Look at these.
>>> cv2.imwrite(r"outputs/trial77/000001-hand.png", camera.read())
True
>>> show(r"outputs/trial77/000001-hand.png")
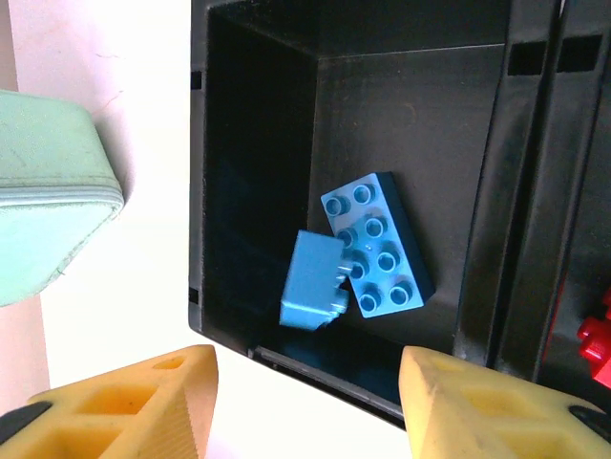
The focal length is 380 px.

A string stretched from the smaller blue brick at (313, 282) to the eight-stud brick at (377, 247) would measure 3.4 centimeters.
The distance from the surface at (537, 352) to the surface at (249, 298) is 13.1 centimeters.
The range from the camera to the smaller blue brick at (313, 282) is 17.6 centimeters.
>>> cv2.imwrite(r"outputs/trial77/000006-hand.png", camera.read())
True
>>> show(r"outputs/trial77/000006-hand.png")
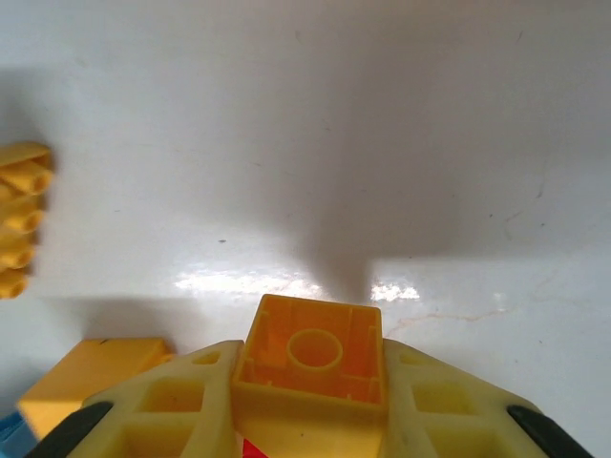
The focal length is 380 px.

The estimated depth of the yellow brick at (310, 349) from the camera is 8.5 centimeters.
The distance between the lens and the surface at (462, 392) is 6.7 centimeters.
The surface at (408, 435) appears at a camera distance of 5.6 centimeters.
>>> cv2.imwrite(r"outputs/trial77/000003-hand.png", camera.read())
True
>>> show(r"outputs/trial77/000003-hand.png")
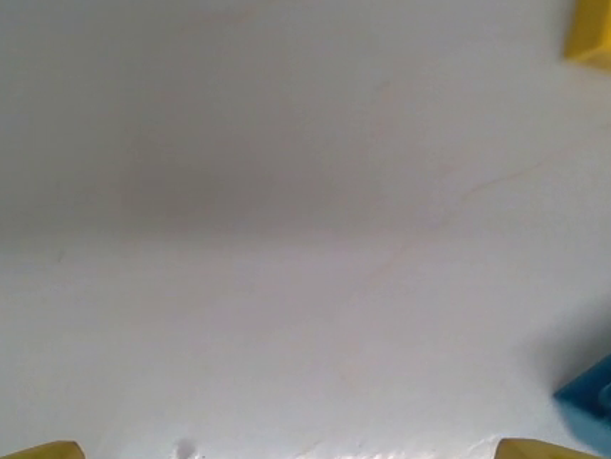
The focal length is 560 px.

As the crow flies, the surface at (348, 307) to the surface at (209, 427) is 5.8 centimeters.
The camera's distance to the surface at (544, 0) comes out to 18.8 centimeters.
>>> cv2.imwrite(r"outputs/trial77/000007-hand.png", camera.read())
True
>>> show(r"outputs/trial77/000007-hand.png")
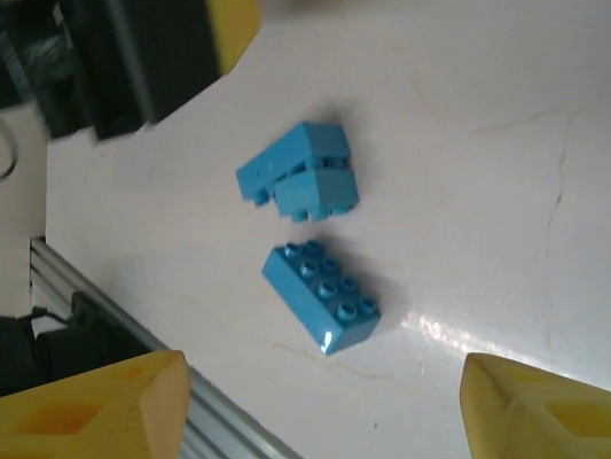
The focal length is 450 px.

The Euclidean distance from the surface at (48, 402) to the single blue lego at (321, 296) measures 16.7 centimeters.
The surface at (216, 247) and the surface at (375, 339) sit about 15.4 centimeters from each other.
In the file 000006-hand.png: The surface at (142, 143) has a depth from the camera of 11.4 centimeters.
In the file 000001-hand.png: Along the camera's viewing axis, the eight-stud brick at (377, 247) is 17.5 centimeters out.
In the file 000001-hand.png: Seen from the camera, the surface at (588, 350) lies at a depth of 12.5 centimeters.
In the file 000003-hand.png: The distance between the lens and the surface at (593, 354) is 19.9 centimeters.
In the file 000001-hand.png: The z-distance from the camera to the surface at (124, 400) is 7.2 centimeters.
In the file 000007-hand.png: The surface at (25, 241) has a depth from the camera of 71.8 centimeters.
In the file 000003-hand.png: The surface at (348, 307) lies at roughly 18.0 centimeters from the camera.
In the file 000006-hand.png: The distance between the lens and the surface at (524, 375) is 12.3 centimeters.
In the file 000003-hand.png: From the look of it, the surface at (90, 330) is 16.4 centimeters from the camera.
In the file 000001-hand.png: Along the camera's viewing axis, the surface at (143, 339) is 34.0 centimeters out.
